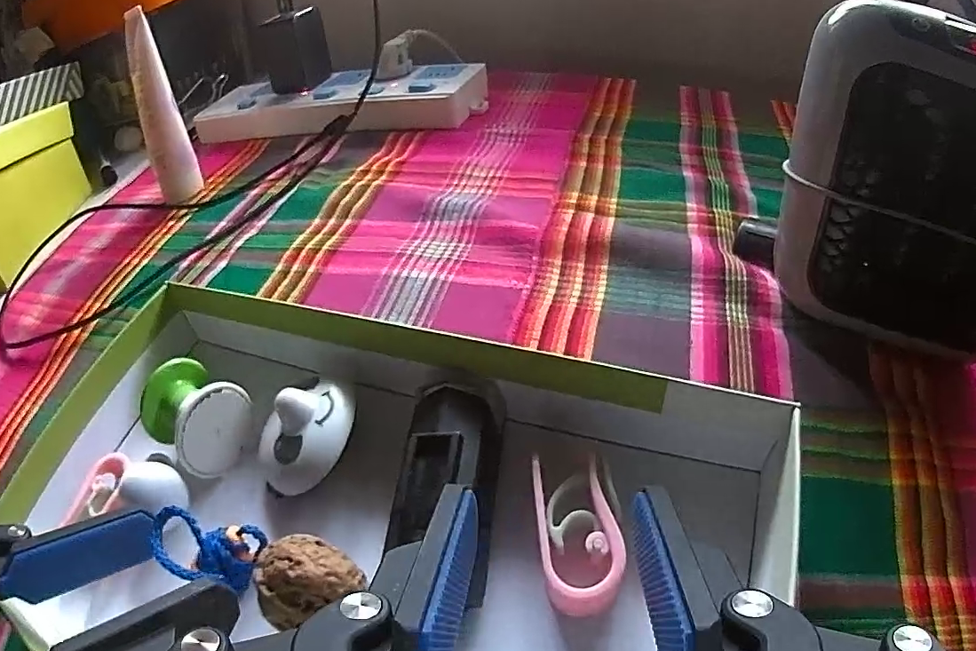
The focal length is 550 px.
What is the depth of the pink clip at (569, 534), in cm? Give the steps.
Physical size ≈ 2.1 cm
Endpoints: (539, 538), (620, 528)
Size in pixels = √((620 - 539)² + (538 - 528)²) = 82 px
Distance from the camera = focal length · physical size / size in pixels = 550 · 2.1 / 82 = 14.1 cm
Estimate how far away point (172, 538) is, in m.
0.149
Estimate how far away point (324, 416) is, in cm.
15.5
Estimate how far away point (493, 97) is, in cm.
38.3
